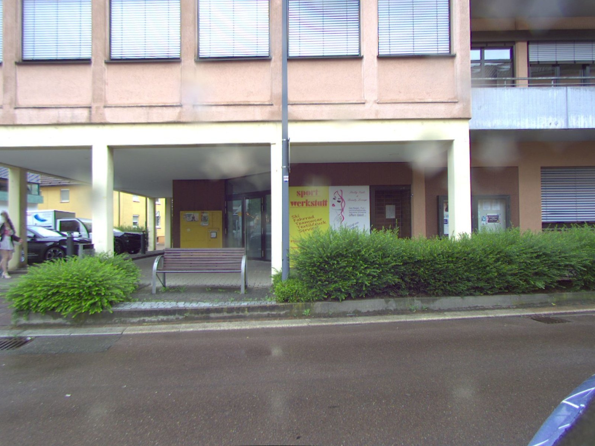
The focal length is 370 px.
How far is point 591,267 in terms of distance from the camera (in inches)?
297

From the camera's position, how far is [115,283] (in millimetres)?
6161

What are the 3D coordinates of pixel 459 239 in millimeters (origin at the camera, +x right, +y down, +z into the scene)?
(3406, 346, 7990)

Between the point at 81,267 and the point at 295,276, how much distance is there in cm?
384

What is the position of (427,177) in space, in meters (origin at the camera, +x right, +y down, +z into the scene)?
(3.76, -1.26, 10.90)

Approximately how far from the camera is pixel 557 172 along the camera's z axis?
11108 mm

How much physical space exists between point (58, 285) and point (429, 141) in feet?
25.5

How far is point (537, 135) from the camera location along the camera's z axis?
34.8 ft

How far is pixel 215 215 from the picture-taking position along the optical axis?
1391 centimetres

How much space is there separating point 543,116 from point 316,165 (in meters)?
5.74

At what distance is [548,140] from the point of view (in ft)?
36.0

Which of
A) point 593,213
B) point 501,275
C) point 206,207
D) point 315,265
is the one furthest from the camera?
point 206,207

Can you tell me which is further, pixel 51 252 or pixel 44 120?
pixel 51 252

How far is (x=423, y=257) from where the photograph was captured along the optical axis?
262 inches

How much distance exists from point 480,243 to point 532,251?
3.33 feet

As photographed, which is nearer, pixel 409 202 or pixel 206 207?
pixel 409 202

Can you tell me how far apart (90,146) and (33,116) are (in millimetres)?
1346

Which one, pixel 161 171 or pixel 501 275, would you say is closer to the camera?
pixel 501 275

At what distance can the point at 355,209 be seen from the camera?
10883 mm

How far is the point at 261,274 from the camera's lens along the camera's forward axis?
950cm

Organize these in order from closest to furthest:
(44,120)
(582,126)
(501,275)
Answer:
(501,275) < (44,120) < (582,126)

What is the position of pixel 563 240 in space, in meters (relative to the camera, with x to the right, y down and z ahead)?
(5.11, 0.32, 7.41)

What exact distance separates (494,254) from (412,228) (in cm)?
400
